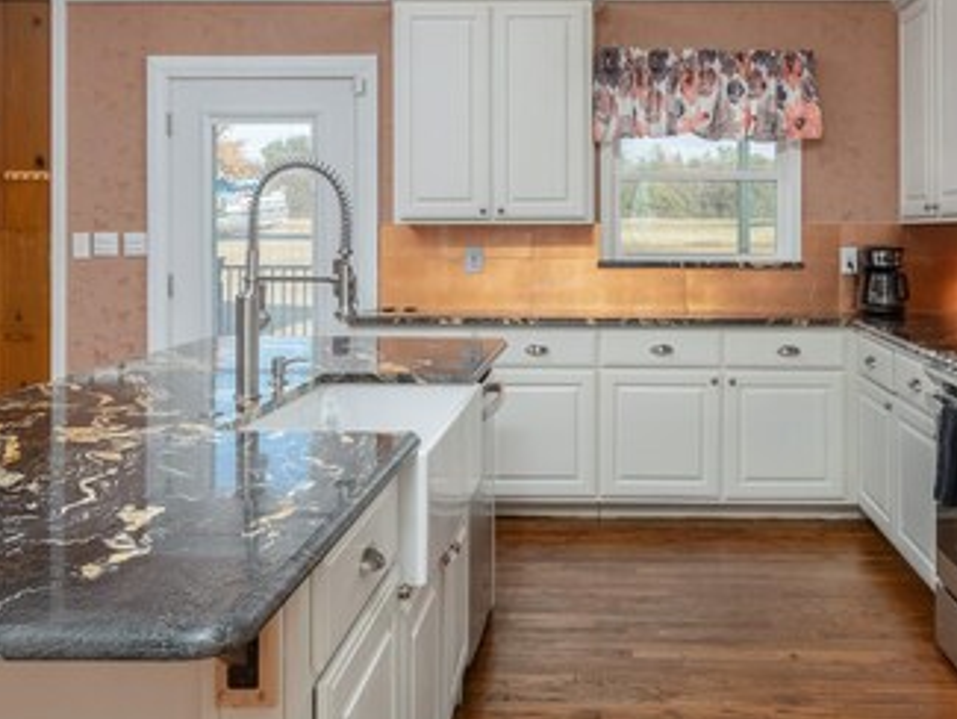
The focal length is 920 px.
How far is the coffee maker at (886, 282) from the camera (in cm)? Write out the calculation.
Opposite edges: (883, 245), (883, 320)
Actual size ≈ 34.7 cm
Size in pixels = 320 − 245 = 75 px
Distance from the camera = focal length × actual size / size in pixels = 920 × 34.7 / 75 = 425.7 cm
